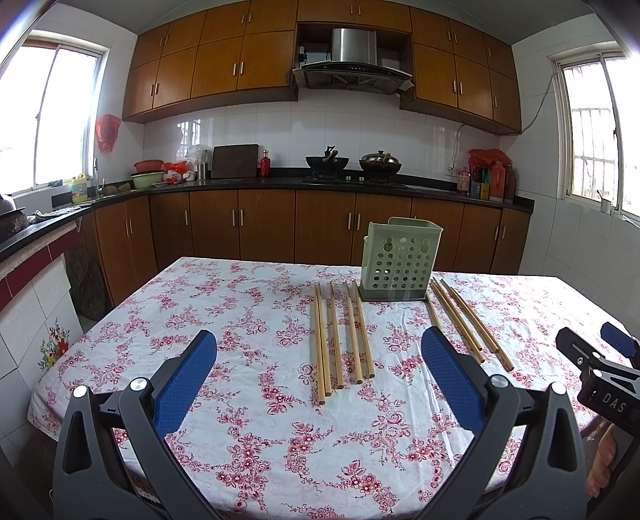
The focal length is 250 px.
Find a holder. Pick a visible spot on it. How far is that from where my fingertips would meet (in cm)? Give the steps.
Where the fingertips would meet: at (318, 324), depth ≈ 13.1 cm
Holder: at (400, 259), depth ≈ 40.2 cm
Forward = object depth − fingertip depth = 40.2 − 13.1 = 27.1 cm
Right of the fingertips ≈ 13.7 cm
Down from the fingertips ≈ -3.5 cm
Total distance = √(forward² + right² + down²) = √(27.1² + 13.7² + (-3.5)²) = 30.6 cm
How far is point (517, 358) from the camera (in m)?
0.260
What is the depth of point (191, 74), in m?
1.331
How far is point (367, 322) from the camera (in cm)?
36.6
